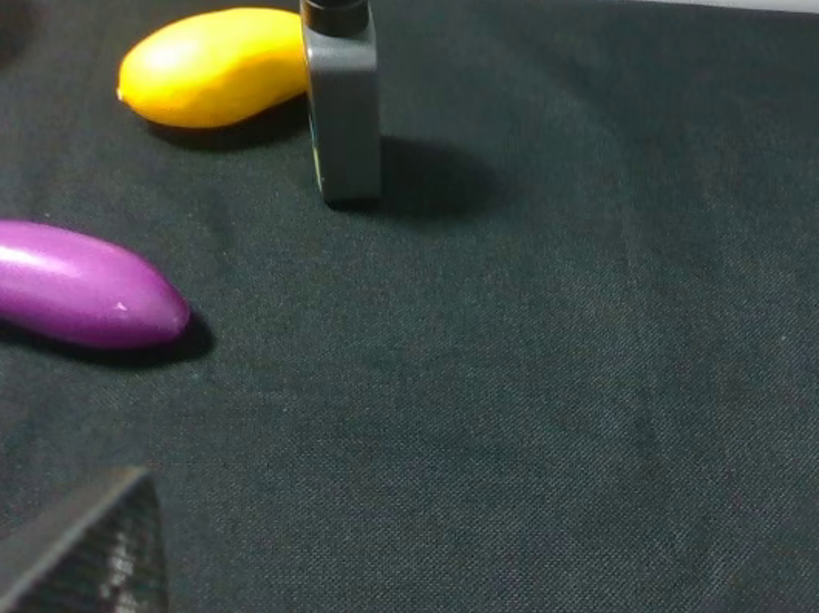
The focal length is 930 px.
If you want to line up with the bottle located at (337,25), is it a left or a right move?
left
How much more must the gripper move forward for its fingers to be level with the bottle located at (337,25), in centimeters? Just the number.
36.3
